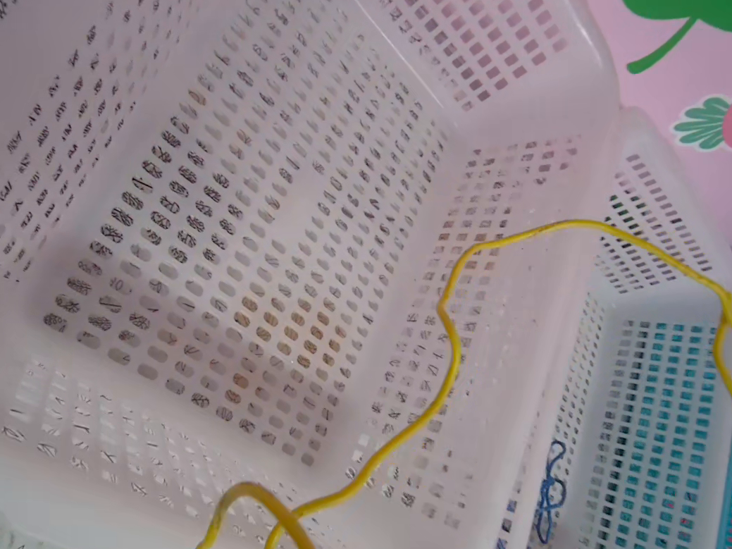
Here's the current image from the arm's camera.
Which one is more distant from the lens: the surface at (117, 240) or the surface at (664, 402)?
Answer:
The surface at (664, 402) is further away.
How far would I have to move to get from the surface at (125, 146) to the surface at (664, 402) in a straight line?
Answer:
Close to 19.5 in.
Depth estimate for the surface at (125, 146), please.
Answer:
9.0 in from the camera.
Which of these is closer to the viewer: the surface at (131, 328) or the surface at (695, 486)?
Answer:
The surface at (131, 328) is closer.
